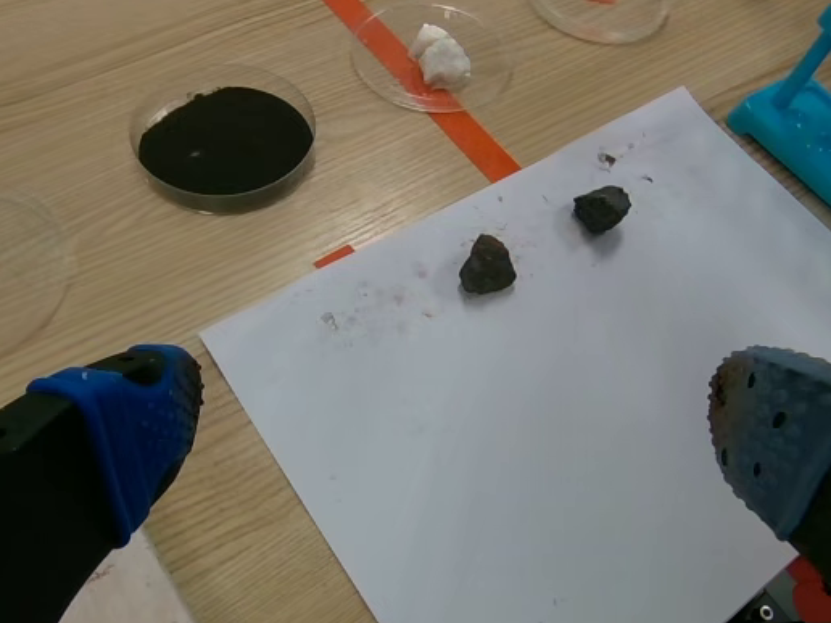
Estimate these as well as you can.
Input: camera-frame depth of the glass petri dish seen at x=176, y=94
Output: ~324 millimetres
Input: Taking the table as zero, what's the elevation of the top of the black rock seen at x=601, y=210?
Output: ~19 millimetres
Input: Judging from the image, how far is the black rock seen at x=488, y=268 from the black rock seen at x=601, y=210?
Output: ~66 millimetres
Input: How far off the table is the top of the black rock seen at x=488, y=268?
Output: ~17 millimetres
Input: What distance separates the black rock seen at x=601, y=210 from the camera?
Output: ~293 millimetres
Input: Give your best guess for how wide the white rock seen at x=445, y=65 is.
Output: ~26 millimetres
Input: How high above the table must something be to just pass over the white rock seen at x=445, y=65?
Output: ~15 millimetres
